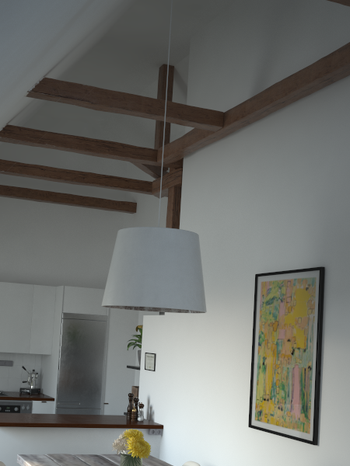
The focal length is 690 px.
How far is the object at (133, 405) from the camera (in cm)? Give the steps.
Opposite edges: (133, 393), (130, 421)
Real size ≈ 28.2 cm
Size in the image = √((133 − 130)² + (421 − 393)²) = 28 px
Distance = focal length × real size / size in the image = 690 × 28.2 / 28 = 694.9 cm
